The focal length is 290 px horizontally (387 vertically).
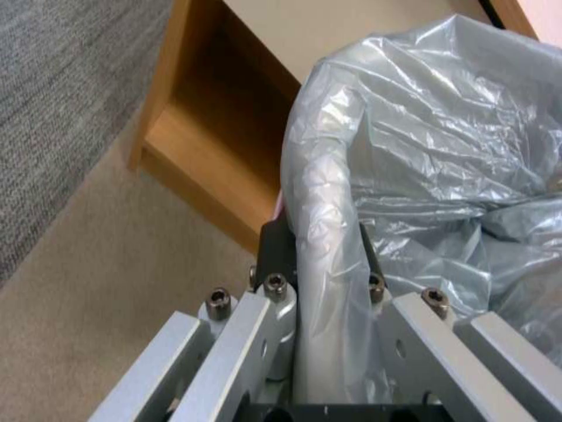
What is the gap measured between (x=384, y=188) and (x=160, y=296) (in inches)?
14.08

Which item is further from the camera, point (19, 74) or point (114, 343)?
point (19, 74)

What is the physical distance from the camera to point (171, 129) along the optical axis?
43.6 centimetres

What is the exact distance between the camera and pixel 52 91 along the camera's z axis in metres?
0.422

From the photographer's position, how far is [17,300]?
1.052 ft

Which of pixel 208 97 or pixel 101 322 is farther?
pixel 208 97

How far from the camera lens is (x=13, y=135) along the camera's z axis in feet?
1.228

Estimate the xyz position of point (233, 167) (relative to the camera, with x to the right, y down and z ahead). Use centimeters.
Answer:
(-7.9, -5.5, 48.7)

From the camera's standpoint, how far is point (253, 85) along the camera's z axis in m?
0.594

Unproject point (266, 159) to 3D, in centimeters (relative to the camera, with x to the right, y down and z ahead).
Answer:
(-2.6, -7.3, 54.2)

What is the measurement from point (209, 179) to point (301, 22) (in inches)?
9.56

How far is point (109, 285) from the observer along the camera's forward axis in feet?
1.244

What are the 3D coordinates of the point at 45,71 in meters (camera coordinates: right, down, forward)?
(-0.352, -0.157, 0.427)

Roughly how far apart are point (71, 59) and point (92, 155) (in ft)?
0.446

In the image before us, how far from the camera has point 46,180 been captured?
0.380 meters

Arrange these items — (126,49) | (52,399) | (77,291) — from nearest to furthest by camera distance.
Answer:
1. (52,399)
2. (77,291)
3. (126,49)

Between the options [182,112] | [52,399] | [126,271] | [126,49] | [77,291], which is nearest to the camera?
[52,399]

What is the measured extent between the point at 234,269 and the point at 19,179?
30.6 cm

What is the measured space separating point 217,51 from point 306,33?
34.3 centimetres

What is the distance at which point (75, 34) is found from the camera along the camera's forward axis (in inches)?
18.78

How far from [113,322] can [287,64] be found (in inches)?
12.66

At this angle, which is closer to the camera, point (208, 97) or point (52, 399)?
point (52, 399)

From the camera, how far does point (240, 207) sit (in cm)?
46.6
